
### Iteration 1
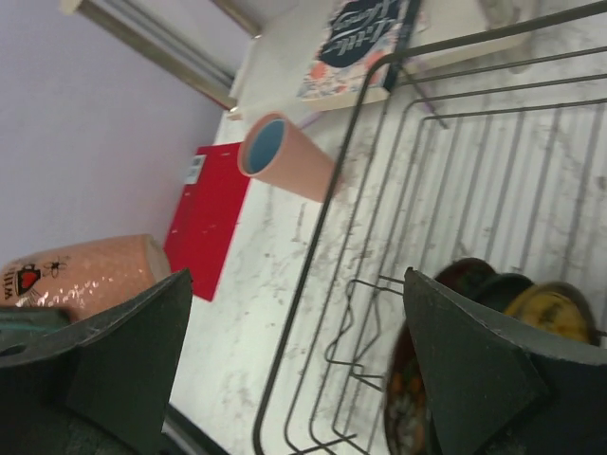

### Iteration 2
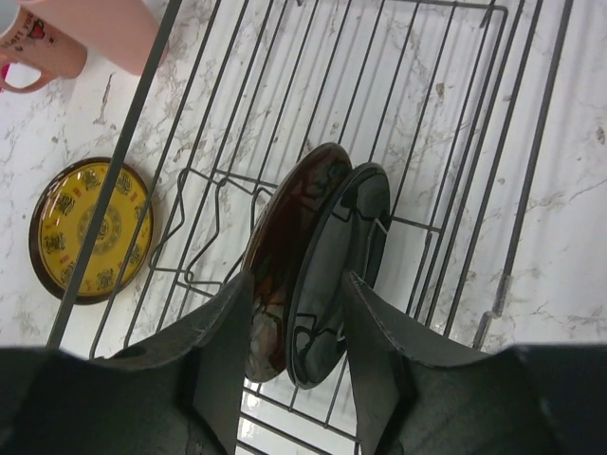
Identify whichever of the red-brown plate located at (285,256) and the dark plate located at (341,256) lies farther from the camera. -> dark plate
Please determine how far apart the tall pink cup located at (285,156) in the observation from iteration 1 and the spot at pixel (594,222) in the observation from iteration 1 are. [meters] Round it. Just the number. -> 0.30
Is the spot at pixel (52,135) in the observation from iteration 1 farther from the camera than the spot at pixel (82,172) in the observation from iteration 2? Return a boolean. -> True
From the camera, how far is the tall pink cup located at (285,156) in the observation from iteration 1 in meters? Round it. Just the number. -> 0.43
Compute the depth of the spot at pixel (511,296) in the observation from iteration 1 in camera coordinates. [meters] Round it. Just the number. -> 0.23
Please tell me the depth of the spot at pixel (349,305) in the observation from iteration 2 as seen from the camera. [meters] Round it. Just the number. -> 0.12
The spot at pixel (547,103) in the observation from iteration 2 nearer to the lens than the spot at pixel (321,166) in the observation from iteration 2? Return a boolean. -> False
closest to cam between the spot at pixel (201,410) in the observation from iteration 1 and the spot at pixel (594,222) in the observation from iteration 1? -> spot at pixel (594,222) in the observation from iteration 1
